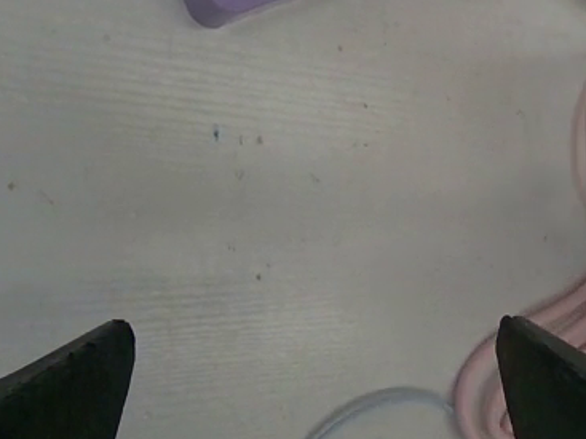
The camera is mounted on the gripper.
Distance of the spot at pixel (479,112) from the lens?
(A) 65 centimeters (B) 14 centimeters (C) 30 centimeters
C
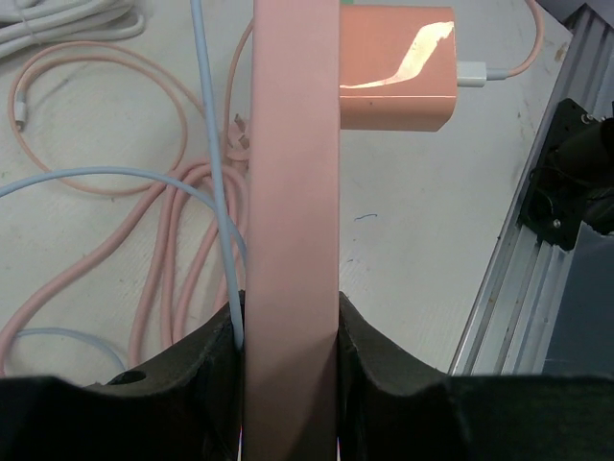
Distance of the spot at pixel (57,180) from the lens?
(A) 14 centimeters (B) 27 centimeters (C) 51 centimeters (D) 7 centimeters
B
